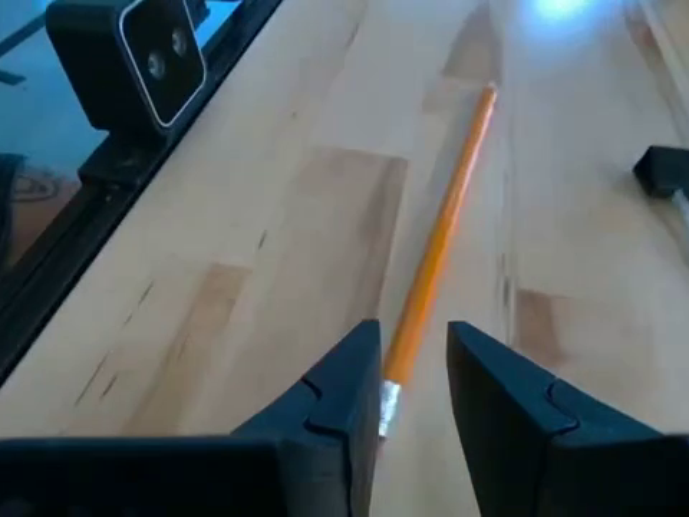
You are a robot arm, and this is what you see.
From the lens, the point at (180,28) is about 18 centimetres away.
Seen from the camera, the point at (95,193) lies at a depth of 18 centimetres.
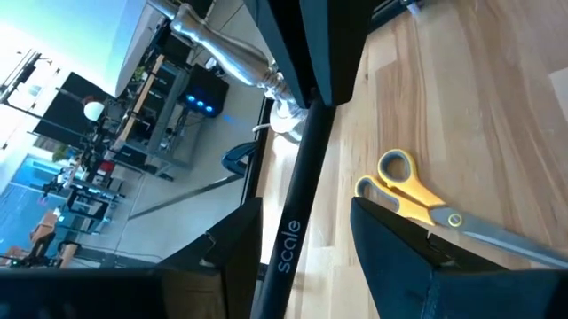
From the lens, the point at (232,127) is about 303 centimetres away.
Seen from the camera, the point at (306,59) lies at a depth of 9 centimetres.
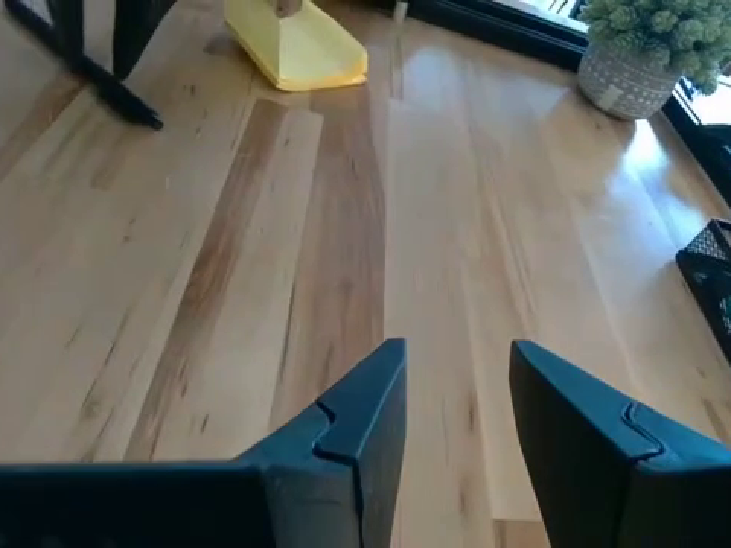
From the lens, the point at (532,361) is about 9 centimetres away.
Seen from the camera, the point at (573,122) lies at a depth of 43 centimetres.
